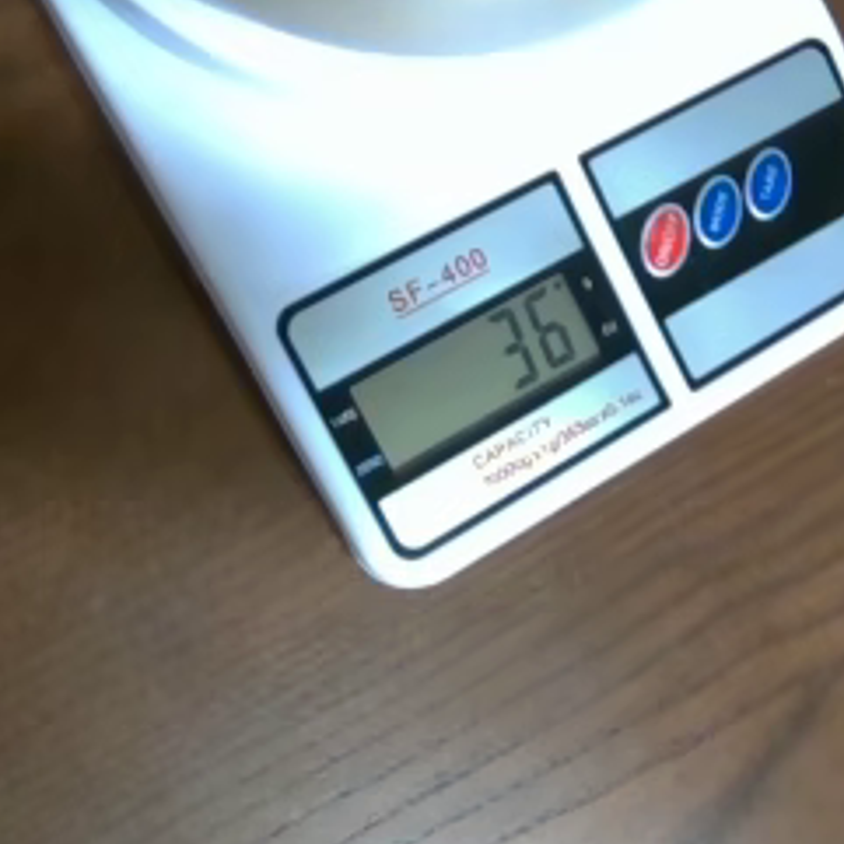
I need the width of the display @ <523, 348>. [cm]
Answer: roughly 1.8 cm
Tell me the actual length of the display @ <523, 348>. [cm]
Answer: It measures roughly 5.1 cm.
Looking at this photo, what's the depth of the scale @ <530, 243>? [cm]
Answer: It's 23.2 cm away.
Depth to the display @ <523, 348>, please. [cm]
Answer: Estimated at 23.1 cm.
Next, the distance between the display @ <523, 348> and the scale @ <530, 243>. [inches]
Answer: About 0.8 in apart.
